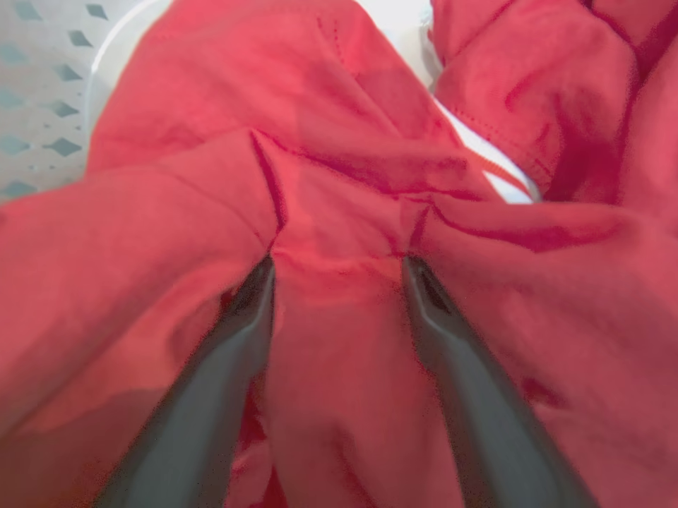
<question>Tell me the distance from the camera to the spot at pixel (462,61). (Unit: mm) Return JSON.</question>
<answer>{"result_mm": 99}</answer>
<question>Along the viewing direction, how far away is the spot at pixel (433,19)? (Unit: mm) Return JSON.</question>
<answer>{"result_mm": 103}</answer>
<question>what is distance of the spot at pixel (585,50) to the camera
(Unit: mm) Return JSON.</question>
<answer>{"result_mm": 88}</answer>
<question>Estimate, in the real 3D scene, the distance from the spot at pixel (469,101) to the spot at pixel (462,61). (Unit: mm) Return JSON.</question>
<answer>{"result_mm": 13}</answer>
